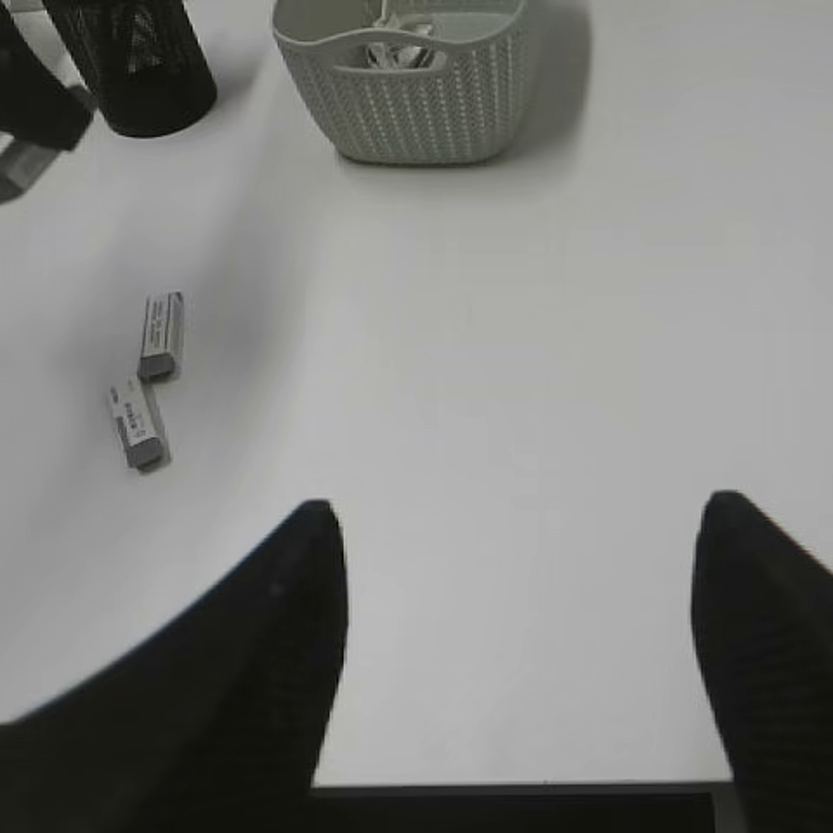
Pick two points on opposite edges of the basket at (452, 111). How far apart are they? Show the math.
Real span ≈ 13.7 cm
Opposite edges: (295, 82), (531, 82)
Span in pixels = 531 - 295 = 236 px
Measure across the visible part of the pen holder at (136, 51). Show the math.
Real span ≈ 7.5 cm
Opposite edges: (83, 77), (192, 32)
Span in pixels = √((192 - 83)² + (77 - 32)²) = 118 px
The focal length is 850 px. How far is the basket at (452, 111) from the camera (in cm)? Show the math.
Distance = focal length × real span / span in pixels = 850 × 13.7 / 236 = 49.3 cm
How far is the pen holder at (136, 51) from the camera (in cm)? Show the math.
Distance = focal length × real span / span in pixels = 850 × 7.5 / 118 = 54.0 cm
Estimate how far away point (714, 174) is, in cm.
50.4
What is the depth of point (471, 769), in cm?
31.4
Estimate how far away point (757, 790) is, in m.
0.098
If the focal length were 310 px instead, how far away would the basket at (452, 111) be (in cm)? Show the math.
Distance = focal length × real span / span in pixels = 310 × 13.7 / 236 = 18.0 cm
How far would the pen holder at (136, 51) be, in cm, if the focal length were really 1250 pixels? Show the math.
Distance = focal length × real span / span in pixels = 1250 × 7.5 / 118 = 79.4 cm
